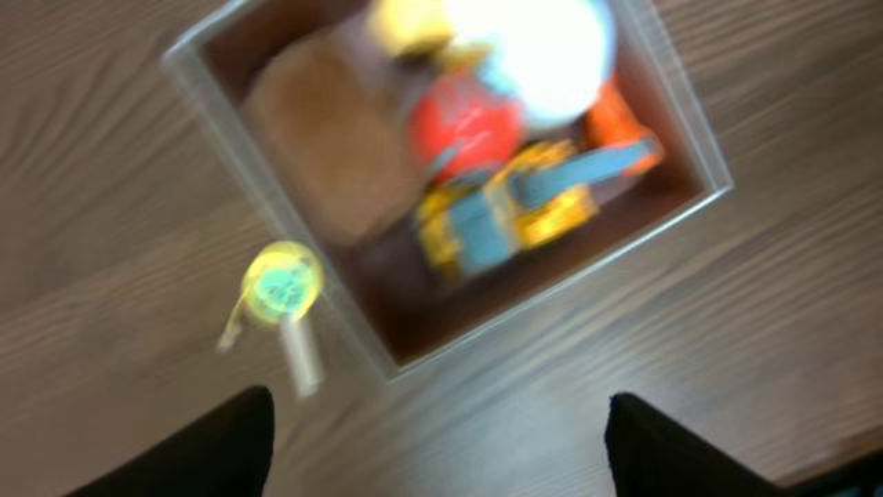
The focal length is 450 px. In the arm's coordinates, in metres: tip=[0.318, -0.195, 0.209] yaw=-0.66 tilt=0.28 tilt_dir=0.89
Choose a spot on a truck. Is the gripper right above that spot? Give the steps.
Truck: pixel (518, 207)
Where the gripper would land: (441, 260)
Error right in the picture: about 0.040 m
Error up in the picture: about 0.031 m
Picture right, in the arm's axes = (cos(yaw), sin(yaw)) = (cos(-0.66), sin(-0.66)) = (0.790, -0.613)
Picture up, in the arm's axes = (-sin(yaw), cos(yaw)) = (0.613, 0.790)
Move = error right * picture right + error up * picture up = 0.040 * (0.790, -0.613) + 0.031 * (0.613, 0.790) = (0.051, 0.000) m
Target = tip + move = (0.318, -0.195) + (0.051, 0.000) = (0.369, -0.195) m
Length of the move = sqrt(0.051^2 + 0.000^2) = 0.051 m
Lined up (within 0.02 m)? 0.051 >= 0.02, so no
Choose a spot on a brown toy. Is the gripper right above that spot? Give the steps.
Brown toy: pixel (331, 138)
Where the gripper would land: (441, 260)
Error right in the picture: about -0.054 m
Error up in the picture: about 0.065 m
Picture right, in the arm's axes = (cos(yaw), sin(yaw)) = (cos(-0.66), sin(-0.66)) = (0.790, -0.613)
Picture up, in the arm's axes = (-sin(yaw), cos(yaw)) = (0.613, 0.790)
Move = error right * picture right + error up * picture up = -0.054 * (0.790, -0.613) + 0.065 * (0.613, 0.790) = (-0.003, 0.084) m
Target = tip + move = (0.318, -0.195) + (-0.003, 0.084) = (0.315, -0.111) m
Length of the move = sqrt((-0.003)^2 + 0.084^2) = 0.084 m
Lined up (within 0.02 m)? 0.084 >= 0.02, so no
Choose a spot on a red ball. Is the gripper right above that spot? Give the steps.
Red ball: pixel (469, 127)
Where the gripper would land: (441, 260)
Error right in the picture: about 0.012 m
Error up in the picture: about 0.070 m
Picture right, in the arm's axes = (cos(yaw), sin(yaw)) = (cos(-0.66), sin(-0.66)) = (0.790, -0.613)
Picture up, in the arm's axes = (-sin(yaw), cos(yaw)) = (0.613, 0.790)
Move = error right * picture right + error up * picture up = 0.012 * (0.790, -0.613) + 0.070 * (0.613, 0.790) = (0.052, 0.048) m
Target = tip + move = (0.318, -0.195) + (0.052, 0.048) = (0.370, -0.147) m
Length of the move = sqrt(0.052^2 + 0.048^2) = 0.071 m
Lined up (within 0.02 m)? 0.071 >= 0.02, so no
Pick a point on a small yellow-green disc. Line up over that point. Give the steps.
Small yellow-green disc: pixel (280, 282)
Where the gripper would land: (441, 260)
Error right in the picture: about -0.112 m
Error up in the picture: about -0.026 m
Picture right, in the arm's axes = (cos(yaw), sin(yaw)) = (cos(-0.66), sin(-0.66)) = (0.790, -0.613)
Picture up, in the arm's axes = (-sin(yaw), cos(yaw)) = (0.613, 0.790)
Move = error right * picture right + error up * picture up = -0.112 * (0.790, -0.613) + (-0.026) * (0.613, 0.790) = (-0.104, 0.048) m
Target = tip + move = (0.318, -0.195) + (-0.104, 0.048) = (0.214, -0.147) m
Length of the move = sqrt((-0.104)^2 + 0.048^2) = 0.115 m
Lined up already (within 0.02 m)? 0.115 >= 0.02, so no
